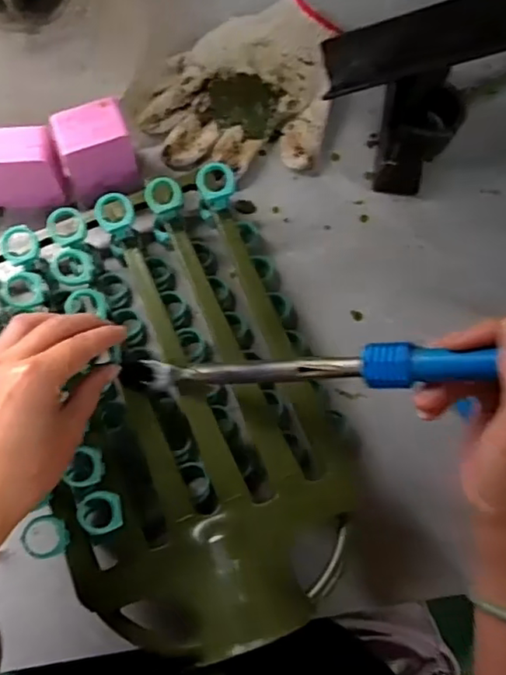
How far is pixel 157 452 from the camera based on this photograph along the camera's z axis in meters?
0.407

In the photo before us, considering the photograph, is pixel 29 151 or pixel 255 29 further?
pixel 255 29

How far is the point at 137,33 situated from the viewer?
46.5cm

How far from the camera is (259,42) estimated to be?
547mm

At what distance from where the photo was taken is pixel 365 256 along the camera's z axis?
0.513m

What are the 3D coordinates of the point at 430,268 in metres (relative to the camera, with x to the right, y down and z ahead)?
(0.145, -0.057, 0.522)

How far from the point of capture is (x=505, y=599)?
0.357 meters

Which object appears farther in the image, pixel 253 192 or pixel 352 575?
pixel 253 192

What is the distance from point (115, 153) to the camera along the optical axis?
1.606 ft

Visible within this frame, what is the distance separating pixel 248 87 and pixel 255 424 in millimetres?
305

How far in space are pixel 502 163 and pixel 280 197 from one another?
202 mm

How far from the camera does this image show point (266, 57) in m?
0.546

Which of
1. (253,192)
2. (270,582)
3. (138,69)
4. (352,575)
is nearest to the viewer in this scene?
(270,582)

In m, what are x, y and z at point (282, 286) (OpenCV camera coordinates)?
(0.022, -0.041, 0.494)

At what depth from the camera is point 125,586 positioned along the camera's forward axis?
38.2cm

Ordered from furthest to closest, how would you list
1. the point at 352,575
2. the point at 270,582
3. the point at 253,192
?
the point at 253,192 → the point at 352,575 → the point at 270,582

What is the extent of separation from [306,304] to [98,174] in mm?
206

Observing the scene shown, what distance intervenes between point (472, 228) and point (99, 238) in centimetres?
31.4

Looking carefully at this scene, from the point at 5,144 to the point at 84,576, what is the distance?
0.322m

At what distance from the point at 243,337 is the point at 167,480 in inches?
5.17

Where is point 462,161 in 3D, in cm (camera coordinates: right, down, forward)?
(18.3, -15.6, 56.1)

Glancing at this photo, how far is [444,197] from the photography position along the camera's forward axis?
538 millimetres
